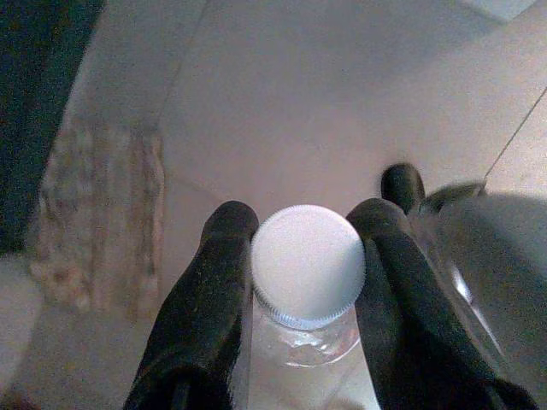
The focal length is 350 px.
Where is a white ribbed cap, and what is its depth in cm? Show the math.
Pixel: (308, 251)
Opposite edges: (308, 205), (308, 329)
Apparent size = 329 − 205 = 124 px
Physical size ≈ 2.9 cm
Depth = focal length × physical size / apparent size = 350 × 2.9 / 124 = 8.2 cm
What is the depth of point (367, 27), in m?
0.58
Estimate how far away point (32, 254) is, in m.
0.77
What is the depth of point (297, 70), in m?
0.61
